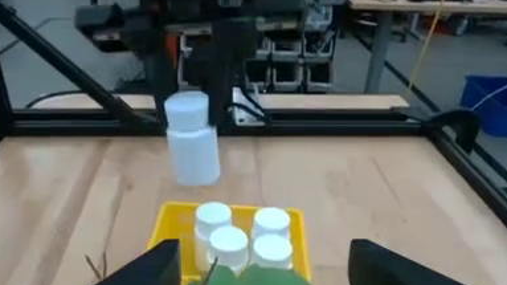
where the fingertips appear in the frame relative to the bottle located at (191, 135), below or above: below
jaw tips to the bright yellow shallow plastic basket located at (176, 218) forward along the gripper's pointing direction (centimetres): 33.2
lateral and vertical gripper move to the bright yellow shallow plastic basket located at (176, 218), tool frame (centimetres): left by 6.1, then down by 14.5
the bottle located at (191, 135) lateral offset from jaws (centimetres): left by 3.5
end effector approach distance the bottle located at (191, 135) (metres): 0.227
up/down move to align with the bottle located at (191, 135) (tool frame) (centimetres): down by 2.7
